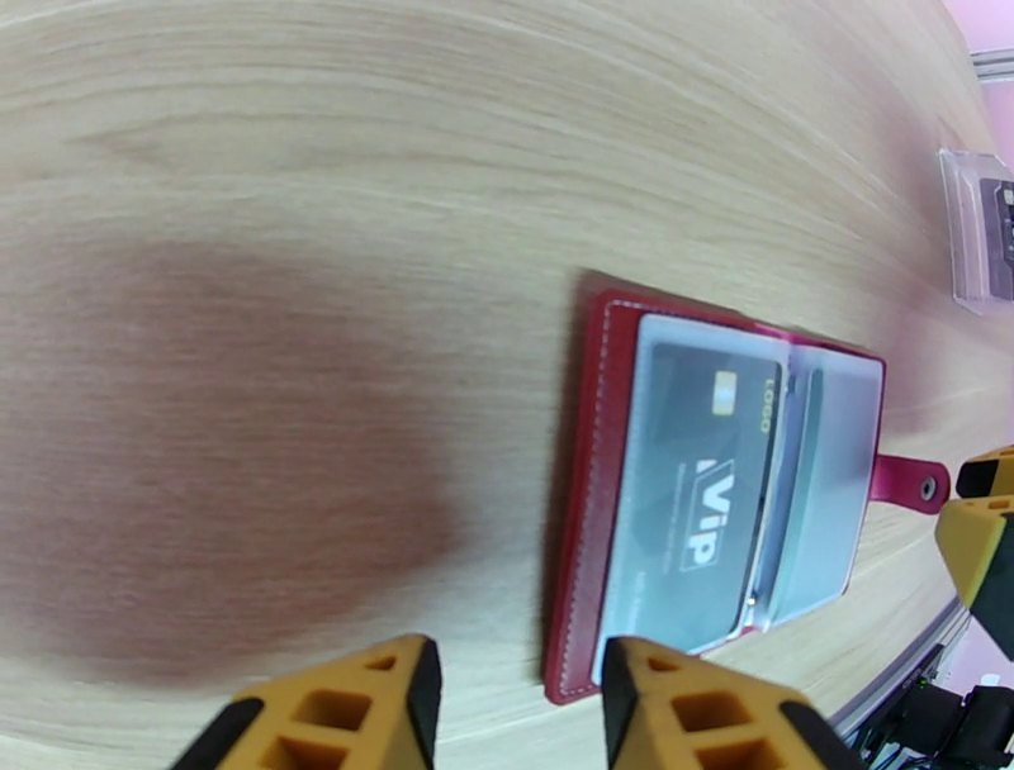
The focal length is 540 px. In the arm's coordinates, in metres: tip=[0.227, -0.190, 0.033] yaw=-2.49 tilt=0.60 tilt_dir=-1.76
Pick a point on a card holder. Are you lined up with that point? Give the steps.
Card holder: pixel (596, 507)
Spot straight below the gripper: (468, 599)
Gap right in the image ≈ 0.029 m
Gap up in the image ≈ 0.021 m
Image right, in the arm's axes = (cos(yaw), sin(yaw)) = (cos(-2.49), sin(-2.49)) = (-0.795, -0.606)
Image up, in the arm's axes = (-sin(yaw), cos(yaw)) = (0.606, -0.795)
Move = gap right * image right + gap up * image up = 0.029 * (-0.795, -0.606) + 0.021 * (0.606, -0.795) = (-0.010, -0.034) m
Target = tip + move = (0.227, -0.190) + (-0.010, -0.034) = (0.217, -0.224) m
Distance to move = sqrt((-0.010)^2 + (-0.034)^2) = 0.035 m
Lined up (within 0.02 m)? 0.035 >= 0.02, so no
